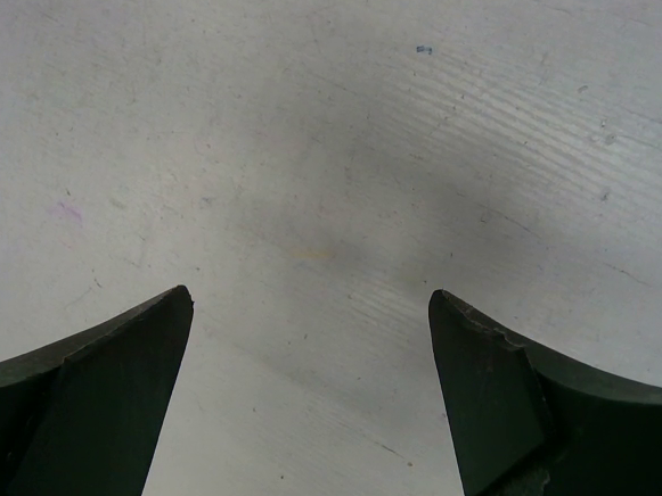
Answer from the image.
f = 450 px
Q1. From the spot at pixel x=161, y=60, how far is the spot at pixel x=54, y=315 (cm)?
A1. 18.1cm.

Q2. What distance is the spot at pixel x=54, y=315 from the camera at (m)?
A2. 0.290m.

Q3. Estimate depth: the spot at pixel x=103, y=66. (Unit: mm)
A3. 242mm.

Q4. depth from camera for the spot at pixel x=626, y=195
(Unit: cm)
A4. 17.9cm.

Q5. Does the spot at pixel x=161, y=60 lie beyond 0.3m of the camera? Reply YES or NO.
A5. NO.

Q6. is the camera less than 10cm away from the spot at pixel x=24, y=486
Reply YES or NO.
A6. YES.

